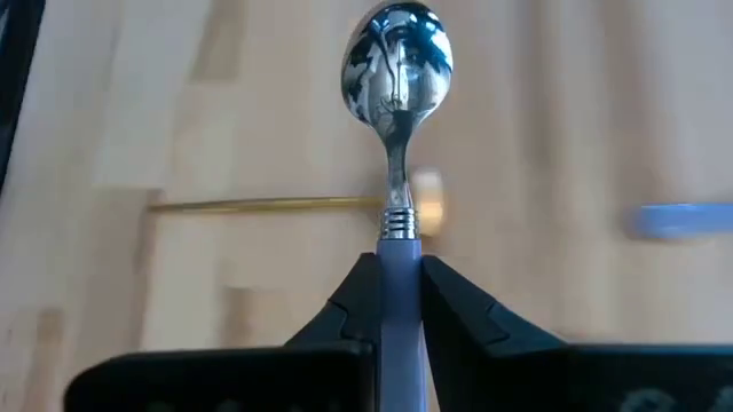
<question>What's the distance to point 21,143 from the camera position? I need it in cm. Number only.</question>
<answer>22.3</answer>
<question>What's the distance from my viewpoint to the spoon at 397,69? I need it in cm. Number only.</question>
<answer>10.0</answer>
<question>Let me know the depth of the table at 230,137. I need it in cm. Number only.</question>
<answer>22.6</answer>
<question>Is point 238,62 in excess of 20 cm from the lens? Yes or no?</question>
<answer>Yes.</answer>
